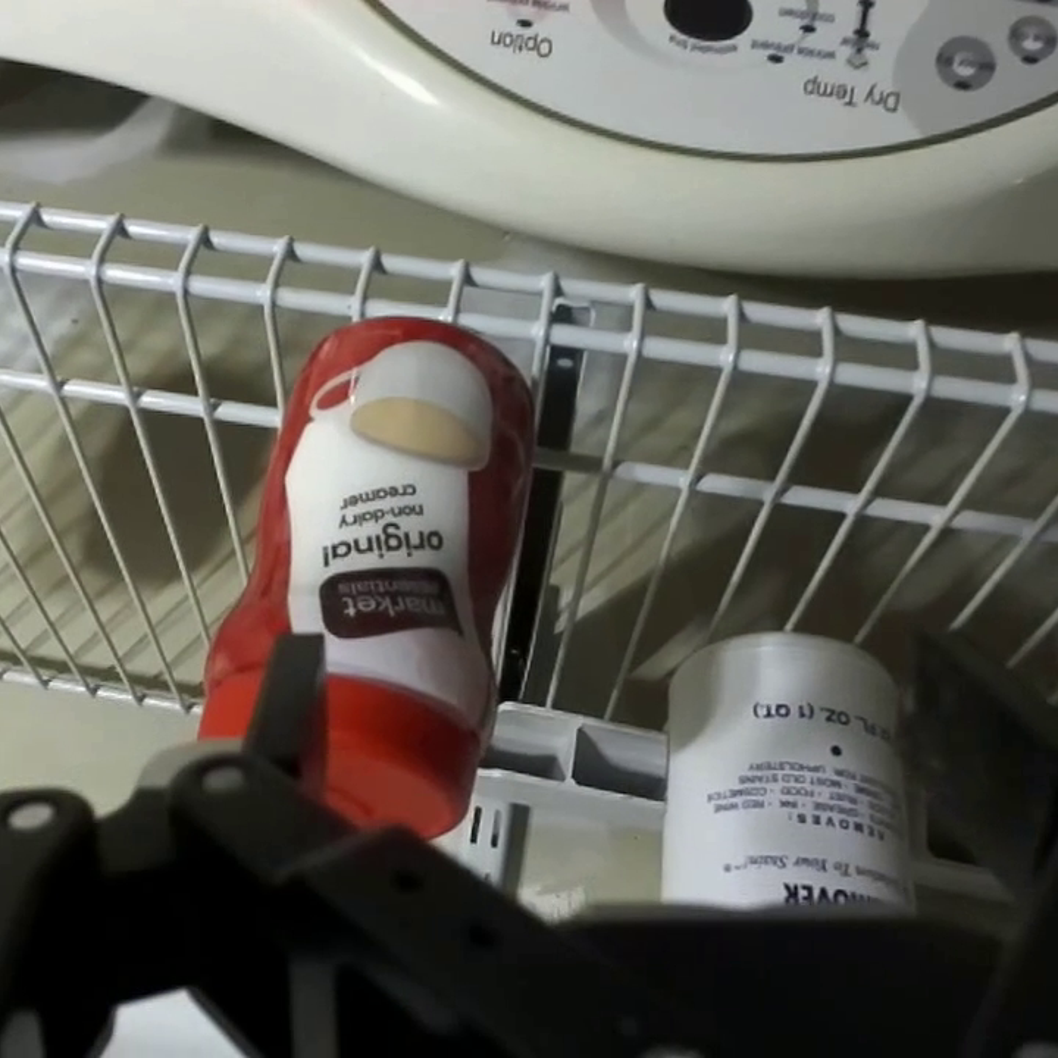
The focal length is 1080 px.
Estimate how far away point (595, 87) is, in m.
0.425
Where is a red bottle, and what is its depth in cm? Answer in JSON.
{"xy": [394, 490], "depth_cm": 25.5}
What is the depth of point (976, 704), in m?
0.140
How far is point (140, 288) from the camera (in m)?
0.305
